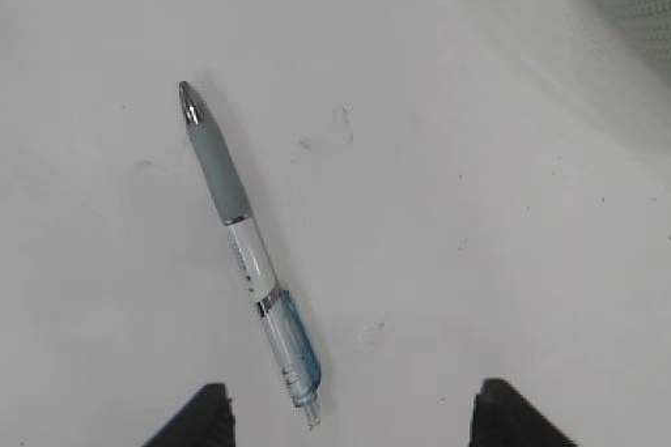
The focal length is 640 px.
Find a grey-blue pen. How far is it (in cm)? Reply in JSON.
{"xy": [288, 336], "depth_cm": 26.5}
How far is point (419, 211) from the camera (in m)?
0.265
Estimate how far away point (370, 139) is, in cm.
25.7
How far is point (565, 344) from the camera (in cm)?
28.2
